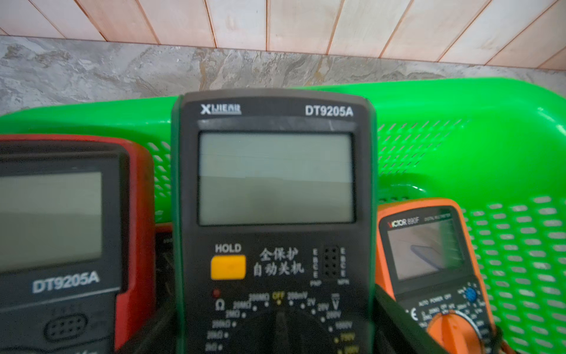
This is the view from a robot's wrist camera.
Up or down in the image: which way must the basket @ (x=472, y=137) move to reach the red multimeter @ (x=77, y=237)?
=> down
Which side of the image would the red multimeter @ (x=77, y=237) move toward on its way to the basket @ (x=472, y=137), the left or the right?
=> right
The orange multimeter @ (x=427, y=269) moves left: farther from gripper? (Y/N)
=> N
Measured from the camera, is the orange multimeter @ (x=427, y=269) farther or closer than the red multimeter @ (x=77, y=237)?
=> farther
To put the green meter where the red multimeter @ (x=77, y=237) is, should it go right or left in the photo?
=> left
does moving the red multimeter @ (x=77, y=237) to the basket @ (x=472, y=137) mean bringing it closer to the camera or farther from the camera?
=> farther
Does the green meter have to move farther from or closer to the camera to get to the basket @ (x=472, y=137)?
=> farther
For the orange multimeter @ (x=427, y=269) to reach the green meter, which vertical direction in the image does it need to move?
=> up
